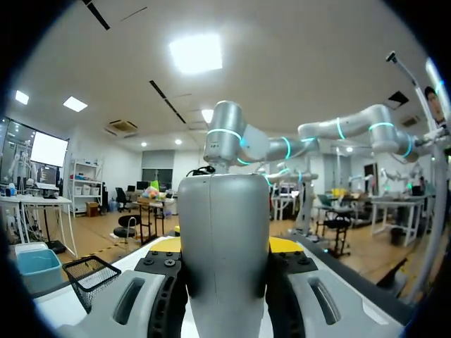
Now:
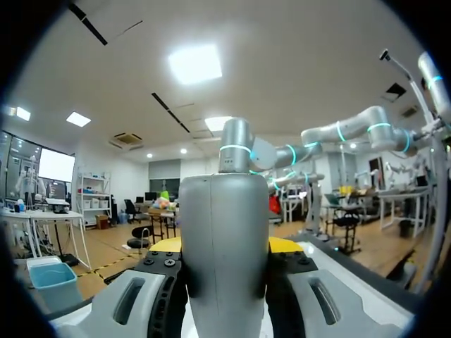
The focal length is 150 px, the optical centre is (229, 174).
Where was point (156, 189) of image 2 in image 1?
[148, 178]
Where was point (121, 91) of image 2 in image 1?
[119, 77]
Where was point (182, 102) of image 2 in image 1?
[179, 92]
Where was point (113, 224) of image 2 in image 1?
[103, 212]
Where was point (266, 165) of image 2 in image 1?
[256, 155]
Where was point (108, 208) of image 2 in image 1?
[99, 195]
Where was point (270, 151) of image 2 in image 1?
[263, 141]
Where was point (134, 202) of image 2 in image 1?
[126, 191]
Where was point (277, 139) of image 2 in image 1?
[273, 134]
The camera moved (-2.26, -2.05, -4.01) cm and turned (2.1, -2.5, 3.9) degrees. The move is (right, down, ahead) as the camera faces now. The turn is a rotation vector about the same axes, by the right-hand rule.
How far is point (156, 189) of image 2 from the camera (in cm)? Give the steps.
In image 1: (148, 178)
Lens distortion: too large to triangulate
Estimated depth ≈ 526.4 cm
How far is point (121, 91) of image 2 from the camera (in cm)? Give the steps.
In image 1: (119, 77)
Lens distortion: too large to triangulate
Estimated depth ≈ 166.8 cm
